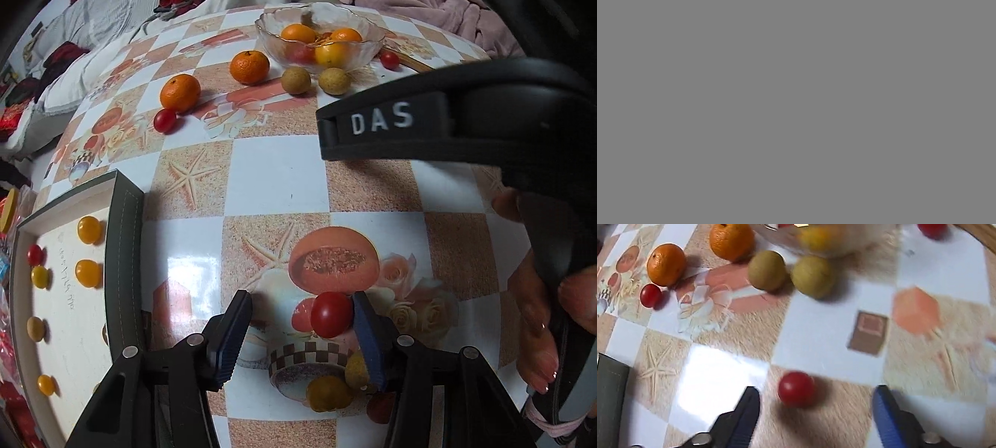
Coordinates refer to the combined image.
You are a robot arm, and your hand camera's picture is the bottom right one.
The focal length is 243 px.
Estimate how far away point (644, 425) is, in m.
0.147
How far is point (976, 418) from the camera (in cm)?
10.7
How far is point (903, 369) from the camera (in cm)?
12.8
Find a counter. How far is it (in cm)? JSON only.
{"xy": [726, 369], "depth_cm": 15.0}
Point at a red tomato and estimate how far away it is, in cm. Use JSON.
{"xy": [796, 389], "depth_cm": 11.9}
